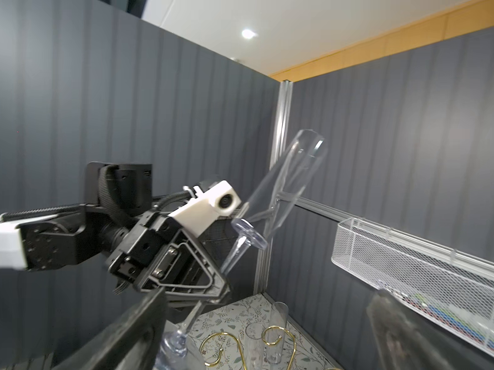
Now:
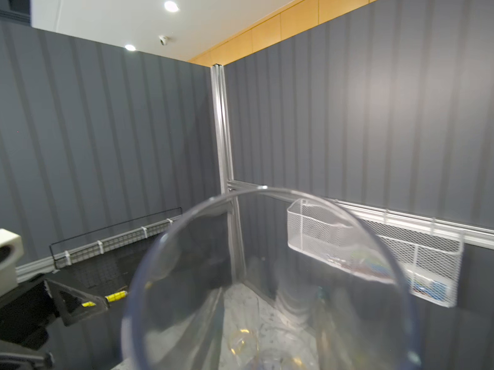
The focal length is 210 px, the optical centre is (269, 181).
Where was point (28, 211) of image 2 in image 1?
hidden
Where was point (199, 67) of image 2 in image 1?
[271, 80]
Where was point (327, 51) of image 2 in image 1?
[405, 78]
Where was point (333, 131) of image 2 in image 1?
[399, 157]
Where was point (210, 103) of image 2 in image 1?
[274, 115]
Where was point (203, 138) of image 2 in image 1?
[261, 145]
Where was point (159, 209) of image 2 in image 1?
hidden
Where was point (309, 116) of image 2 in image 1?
[374, 139]
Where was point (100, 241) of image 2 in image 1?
hidden
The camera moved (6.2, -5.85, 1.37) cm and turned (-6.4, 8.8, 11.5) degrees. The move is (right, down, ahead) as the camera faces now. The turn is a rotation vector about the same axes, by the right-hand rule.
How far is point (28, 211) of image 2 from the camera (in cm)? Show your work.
Same point in image 1: hidden, so can't triangulate
Depth ≈ 54.0 cm
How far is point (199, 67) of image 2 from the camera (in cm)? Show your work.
Same point in image 1: (271, 80)
Lens distortion: small, but non-square pixels can throw off triangulation
Depth ≈ 84.7 cm
